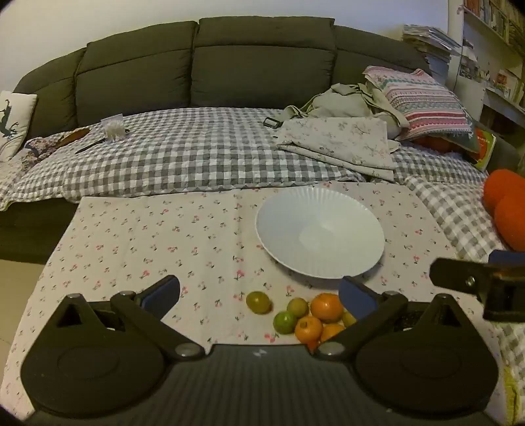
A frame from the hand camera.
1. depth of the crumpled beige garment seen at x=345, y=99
734 millimeters
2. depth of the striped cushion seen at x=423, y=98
580 millimeters
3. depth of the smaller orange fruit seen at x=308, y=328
266 millimeters
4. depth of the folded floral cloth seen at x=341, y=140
621 millimeters
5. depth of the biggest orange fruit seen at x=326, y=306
281 millimeters
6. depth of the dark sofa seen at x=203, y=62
832 millimeters
